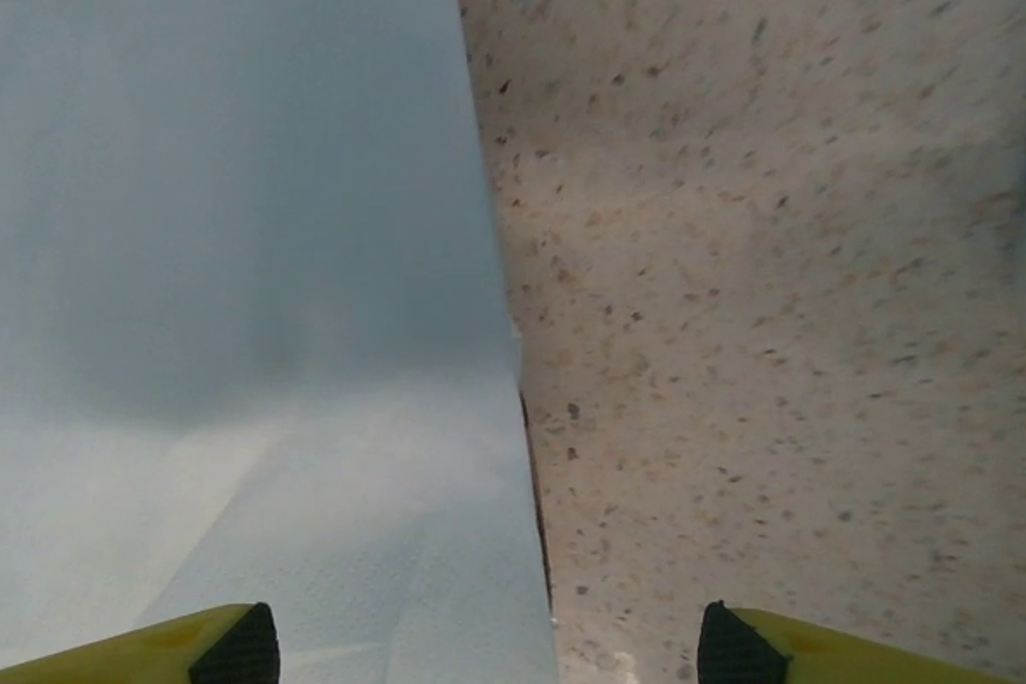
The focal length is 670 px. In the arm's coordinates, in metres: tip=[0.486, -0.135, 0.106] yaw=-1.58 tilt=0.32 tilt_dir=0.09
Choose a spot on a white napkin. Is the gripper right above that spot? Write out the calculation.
White napkin: at (206, 329)
Going straight down, the gripper lands at: (494, 555)
Gap right in the picture ≈ -0.052 m
Gap up in the picture ≈ 0.042 m
Picture right, in the arm's axes = (cos(yaw), sin(yaw)) = (cos(-1.58), sin(-1.58)) = (-0.009, -1.000)
Picture up, in the arm's axes = (-sin(yaw), cos(yaw)) = (1.000, -0.009)
Move = gap right × picture right + gap up × picture up = -0.052 × (-0.009, -1.000) + 0.042 × (1.000, -0.009) = (0.042, 0.052) m
Goal = tip + move = (0.486, -0.135) + (0.042, 0.052) = (0.528, -0.083) m
Length of the move = √(0.042² + 0.052²) = 0.067 m
Lined up (within 0.02 m)? 0.067 ≥ 0.02, so no
